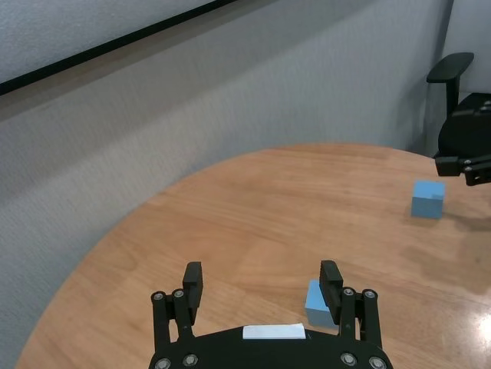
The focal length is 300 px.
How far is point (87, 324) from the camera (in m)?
0.355
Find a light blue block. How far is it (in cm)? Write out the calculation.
Pixel: (428, 194)
Opposite edges: (426, 217), (430, 182)
Size in the image = sqrt((430 - 426)^2 + (217 - 182)^2) = 35 px
True size: about 4.0 cm
Distance = focal length * true size / size in the image = 300 * 4.0 / 35 = 34.3 cm
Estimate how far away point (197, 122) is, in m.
0.554
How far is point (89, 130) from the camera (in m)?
0.438
